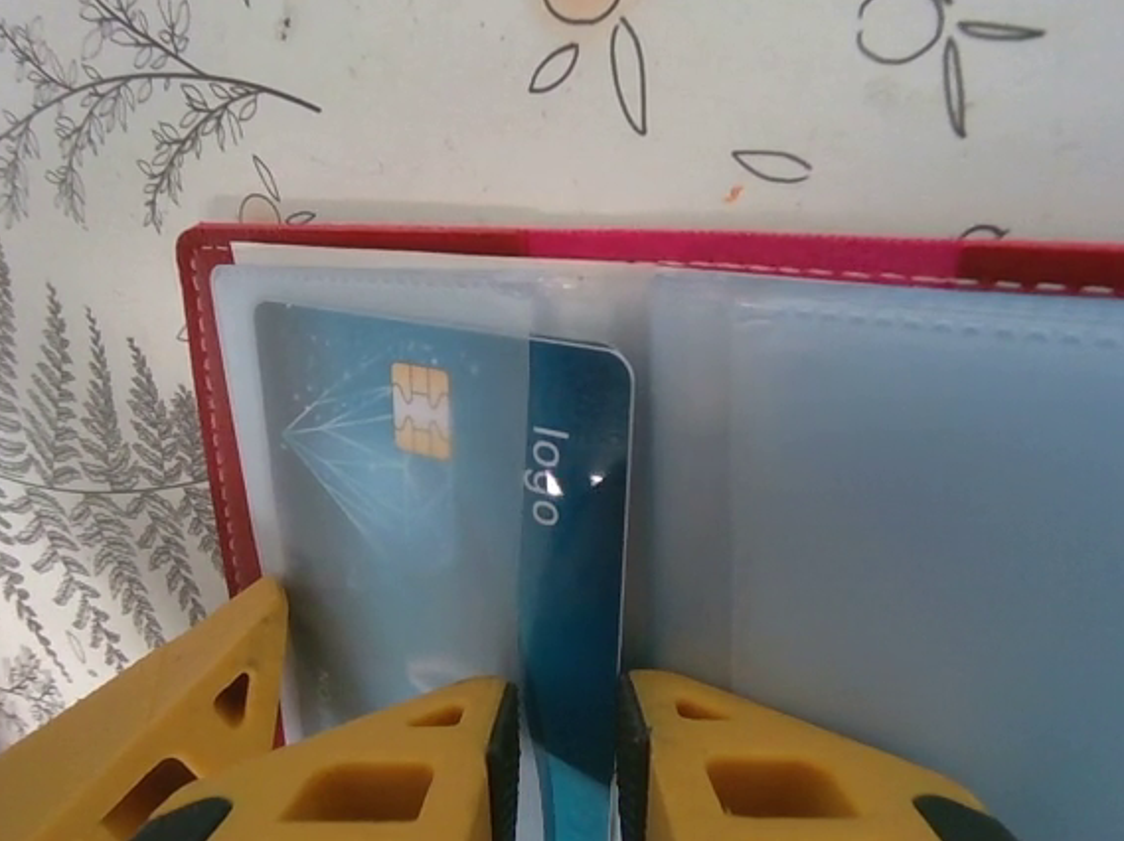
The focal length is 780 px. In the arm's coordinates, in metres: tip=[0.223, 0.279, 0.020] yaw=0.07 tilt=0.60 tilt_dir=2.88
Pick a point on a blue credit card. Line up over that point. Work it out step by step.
Blue credit card: at (451, 557)
Where the gripper would land: (569, 712)
Gap right in the image ≈ -0.016 m
Gap up in the image ≈ 0.017 m
Image right, in the arm's axes = (cos(yaw), sin(yaw)) = (cos(0.07), sin(0.07)) = (0.998, 0.070)
Image up, in the arm's axes = (-sin(yaw), cos(yaw)) = (-0.070, 0.998)
Move = gap right * image right + gap up * image up = -0.016 * (0.998, 0.070) + 0.017 * (-0.070, 0.998) = (-0.017, 0.016) m
New position = tip + move = (0.223, 0.279) + (-0.017, 0.016) = (0.206, 0.295) m
Distance to move = sqrt((-0.017)^2 + 0.016^2) = 0.023 m
Lined up to begin with (within 0.02 m)? 0.023 >= 0.02, so no
